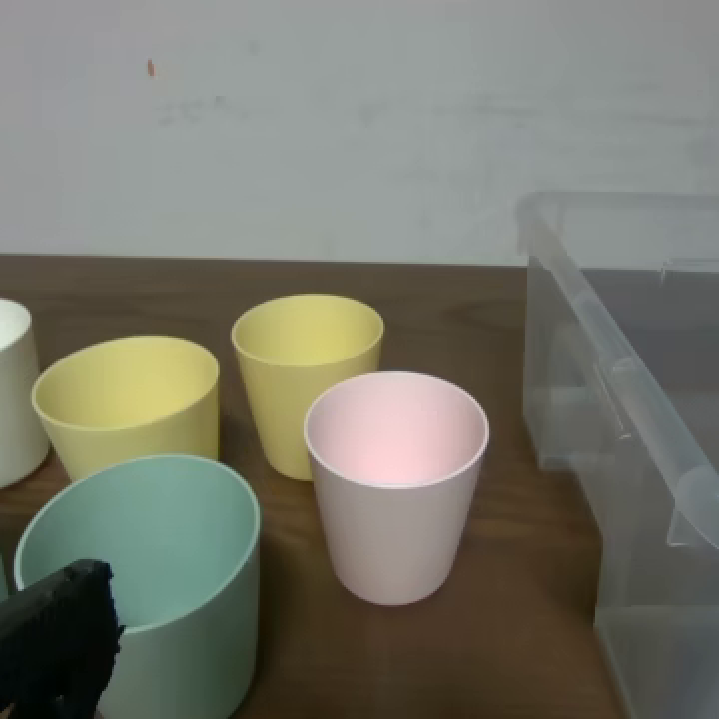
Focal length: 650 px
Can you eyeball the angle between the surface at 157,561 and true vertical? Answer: Roughly 5°
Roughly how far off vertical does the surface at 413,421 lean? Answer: Roughly 7°
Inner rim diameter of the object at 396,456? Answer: Roughly 7.1 centimeters
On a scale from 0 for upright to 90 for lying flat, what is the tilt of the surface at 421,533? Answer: Roughly 8°
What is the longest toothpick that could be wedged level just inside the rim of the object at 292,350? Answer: Roughly 7.0 centimeters
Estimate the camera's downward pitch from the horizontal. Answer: Roughly 32°
